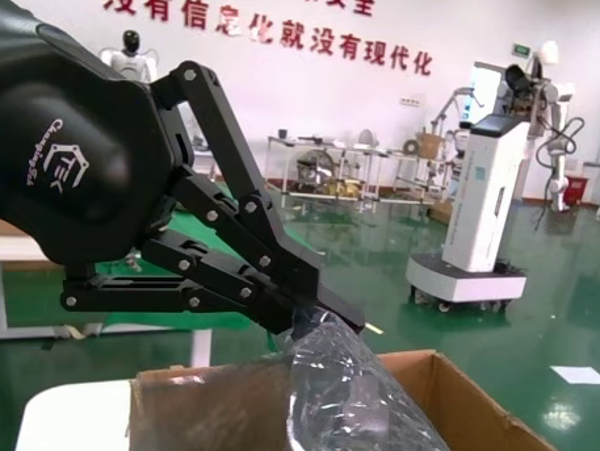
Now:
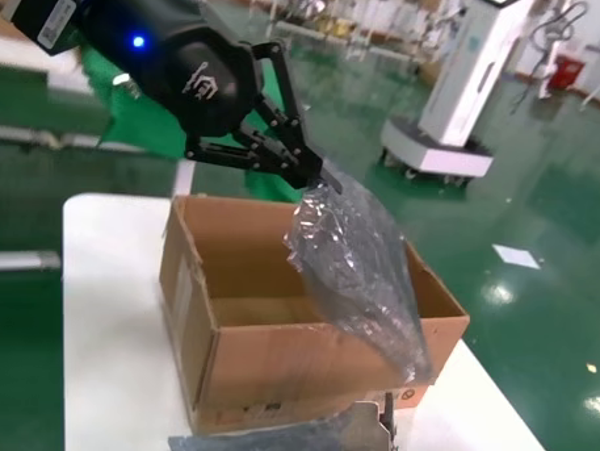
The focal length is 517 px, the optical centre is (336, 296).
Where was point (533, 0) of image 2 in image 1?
[529, 125]
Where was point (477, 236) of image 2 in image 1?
[528, 359]
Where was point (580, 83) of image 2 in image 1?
[588, 197]
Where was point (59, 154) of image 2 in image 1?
[86, 344]
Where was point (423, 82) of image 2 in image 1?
[437, 220]
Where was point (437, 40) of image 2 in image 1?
[442, 182]
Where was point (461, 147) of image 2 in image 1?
[491, 272]
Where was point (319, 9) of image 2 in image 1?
[327, 176]
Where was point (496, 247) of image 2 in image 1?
[556, 369]
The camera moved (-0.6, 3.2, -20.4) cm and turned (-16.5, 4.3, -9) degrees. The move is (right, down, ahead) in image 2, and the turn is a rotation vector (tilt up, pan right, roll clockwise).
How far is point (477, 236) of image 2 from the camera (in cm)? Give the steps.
In image 1: (528, 359)
Lens distortion: small
With the camera's turn undone = (528, 359) rotated by (16.5, -4.3, 9) degrees = (484, 236)
Disparity in x = 484 − 477 = 7 px, too small to triangulate
Depth ≈ 297.6 cm
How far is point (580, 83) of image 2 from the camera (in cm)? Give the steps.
In image 1: (588, 197)
Lens distortion: small
With the camera's turn undone = (588, 197) rotated by (16.5, -4.3, 9) degrees = (587, 78)
Disparity in x = 587 − 580 = 7 px, too small to triangulate
Depth ≈ 704.9 cm
